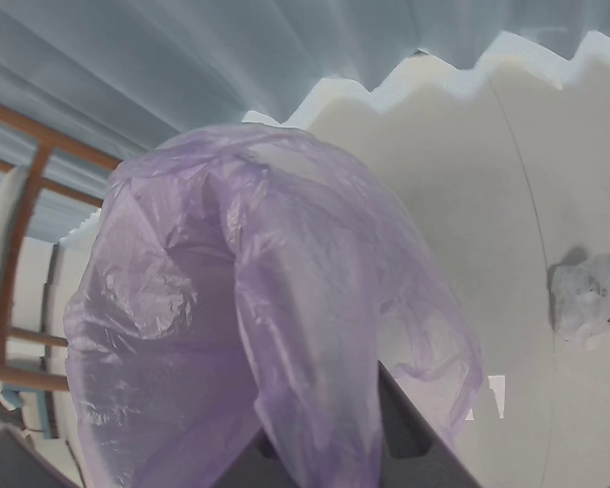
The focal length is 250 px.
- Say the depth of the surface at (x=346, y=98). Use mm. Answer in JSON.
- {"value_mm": 440}
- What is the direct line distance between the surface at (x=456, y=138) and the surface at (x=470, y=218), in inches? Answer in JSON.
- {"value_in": 5.1}
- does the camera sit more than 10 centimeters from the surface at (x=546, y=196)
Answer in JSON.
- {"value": true}
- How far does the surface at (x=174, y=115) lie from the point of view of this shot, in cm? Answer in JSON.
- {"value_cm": 45.8}
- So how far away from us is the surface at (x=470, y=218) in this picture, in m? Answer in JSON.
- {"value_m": 0.279}
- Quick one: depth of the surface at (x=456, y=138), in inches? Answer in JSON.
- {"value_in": 12.1}
